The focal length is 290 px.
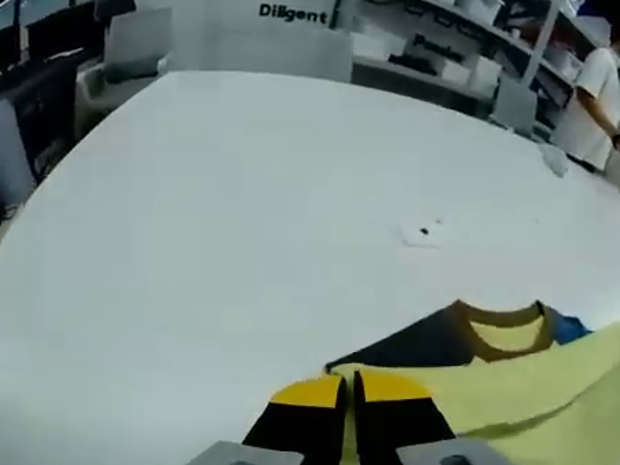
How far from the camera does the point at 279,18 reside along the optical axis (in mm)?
1820

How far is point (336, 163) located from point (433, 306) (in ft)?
0.735

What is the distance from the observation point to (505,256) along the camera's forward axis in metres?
0.290

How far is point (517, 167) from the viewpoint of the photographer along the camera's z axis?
55.0 cm

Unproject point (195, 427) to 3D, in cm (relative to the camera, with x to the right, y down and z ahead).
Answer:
(-7.0, 11.2, 13.3)

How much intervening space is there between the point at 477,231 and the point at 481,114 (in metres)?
2.204

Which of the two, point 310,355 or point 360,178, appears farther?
point 360,178

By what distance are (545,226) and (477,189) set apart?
143 millimetres

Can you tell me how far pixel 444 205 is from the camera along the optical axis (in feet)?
1.131

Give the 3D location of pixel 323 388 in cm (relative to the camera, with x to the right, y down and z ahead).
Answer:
(0.4, 5.3, 8.9)

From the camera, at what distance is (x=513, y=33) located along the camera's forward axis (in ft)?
4.840

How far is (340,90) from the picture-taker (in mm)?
668

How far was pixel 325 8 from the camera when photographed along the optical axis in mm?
1795

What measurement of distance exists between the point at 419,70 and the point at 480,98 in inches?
21.93

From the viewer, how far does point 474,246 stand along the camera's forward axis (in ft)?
0.963

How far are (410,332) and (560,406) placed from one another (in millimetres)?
153

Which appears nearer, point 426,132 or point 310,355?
point 310,355

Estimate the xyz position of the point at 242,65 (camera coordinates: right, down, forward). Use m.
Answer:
(-0.207, -0.487, 0.740)

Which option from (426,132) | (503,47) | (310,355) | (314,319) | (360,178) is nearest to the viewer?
(310,355)

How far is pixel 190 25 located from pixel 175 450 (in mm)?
2382

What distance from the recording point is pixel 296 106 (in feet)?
1.702

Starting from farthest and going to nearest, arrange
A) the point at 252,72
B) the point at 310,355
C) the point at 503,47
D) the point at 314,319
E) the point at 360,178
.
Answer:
the point at 503,47 → the point at 252,72 → the point at 360,178 → the point at 314,319 → the point at 310,355

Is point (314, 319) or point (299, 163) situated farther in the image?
point (299, 163)
